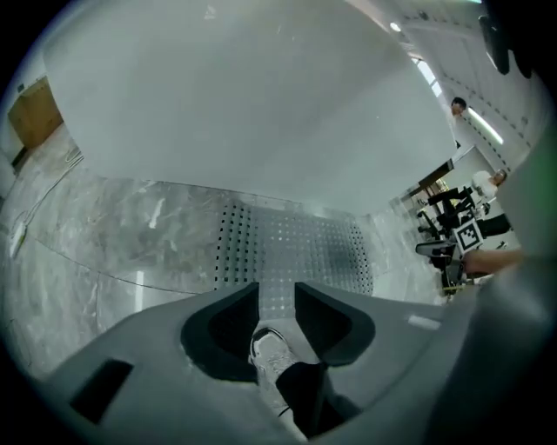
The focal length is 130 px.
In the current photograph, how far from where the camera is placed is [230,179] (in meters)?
0.416

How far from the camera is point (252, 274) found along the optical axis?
1.185 feet

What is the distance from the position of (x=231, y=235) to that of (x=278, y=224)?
0.546 ft

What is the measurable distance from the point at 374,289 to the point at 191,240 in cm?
77.1

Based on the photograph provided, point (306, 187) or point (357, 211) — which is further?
point (357, 211)

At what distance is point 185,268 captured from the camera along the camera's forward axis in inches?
12.08

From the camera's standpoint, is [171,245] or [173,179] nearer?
[171,245]

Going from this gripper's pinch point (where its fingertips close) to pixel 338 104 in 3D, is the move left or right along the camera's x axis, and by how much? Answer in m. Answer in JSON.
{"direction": "right", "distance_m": 0.120}

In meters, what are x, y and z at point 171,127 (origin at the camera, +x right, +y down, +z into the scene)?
(-0.261, -0.227, 0.229)

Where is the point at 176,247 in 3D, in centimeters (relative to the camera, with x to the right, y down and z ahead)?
(-29.3, 8.0, 31.9)

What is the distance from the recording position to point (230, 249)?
371 mm

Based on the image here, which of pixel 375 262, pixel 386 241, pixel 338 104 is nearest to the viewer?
pixel 338 104

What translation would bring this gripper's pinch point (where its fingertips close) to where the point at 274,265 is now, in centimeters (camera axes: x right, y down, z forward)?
(-2.0, 9.0, 28.6)

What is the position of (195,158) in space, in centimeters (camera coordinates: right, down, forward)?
(-24.2, -17.9, 32.7)

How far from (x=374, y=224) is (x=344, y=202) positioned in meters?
0.333

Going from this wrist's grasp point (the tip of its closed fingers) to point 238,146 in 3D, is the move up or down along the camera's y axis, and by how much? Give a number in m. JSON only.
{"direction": "up", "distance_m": 0.247}

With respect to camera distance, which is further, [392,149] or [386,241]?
[386,241]

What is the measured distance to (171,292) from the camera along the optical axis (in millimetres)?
266

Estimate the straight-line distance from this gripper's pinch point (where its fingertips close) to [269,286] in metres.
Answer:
0.291

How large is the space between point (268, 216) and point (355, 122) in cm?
38.4

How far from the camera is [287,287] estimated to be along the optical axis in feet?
1.236

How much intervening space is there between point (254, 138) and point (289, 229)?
313mm

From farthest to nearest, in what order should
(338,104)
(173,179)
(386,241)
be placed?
1. (386,241)
2. (173,179)
3. (338,104)

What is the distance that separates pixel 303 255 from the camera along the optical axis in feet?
1.453

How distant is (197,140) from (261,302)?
0.472 meters

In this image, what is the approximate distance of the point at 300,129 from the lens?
27.5 centimetres

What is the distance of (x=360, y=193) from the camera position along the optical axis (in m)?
0.516
